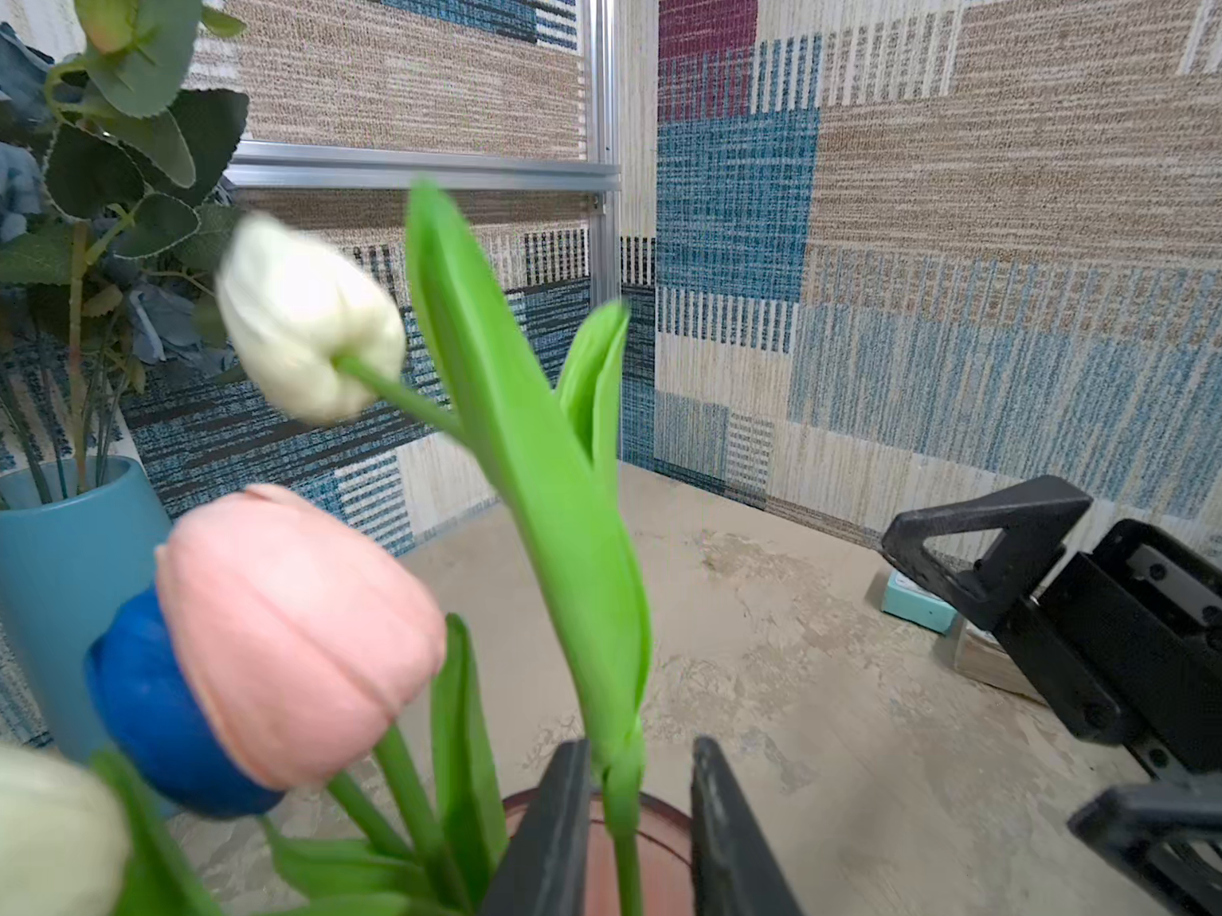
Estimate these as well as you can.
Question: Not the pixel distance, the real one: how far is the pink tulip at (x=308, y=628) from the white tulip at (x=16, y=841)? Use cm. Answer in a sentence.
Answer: The vector from the pink tulip at (x=308, y=628) to the white tulip at (x=16, y=841) has a length of 3.2 centimeters.

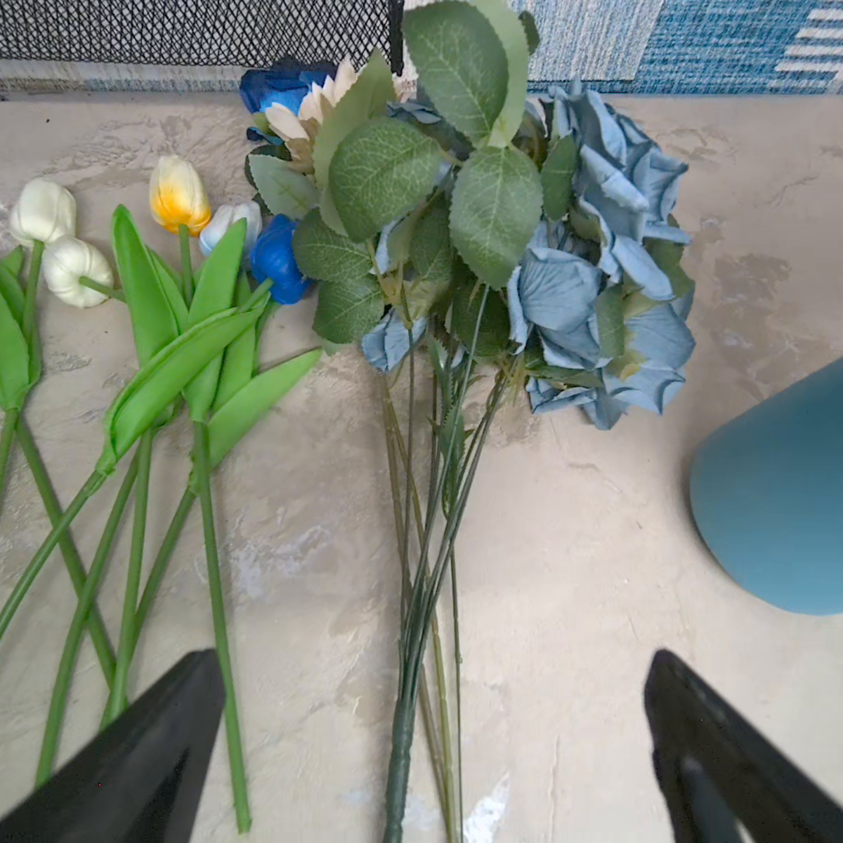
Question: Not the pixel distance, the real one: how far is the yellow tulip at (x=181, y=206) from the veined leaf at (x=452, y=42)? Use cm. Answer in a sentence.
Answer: The vector from the yellow tulip at (x=181, y=206) to the veined leaf at (x=452, y=42) has a length of 19.4 centimeters.

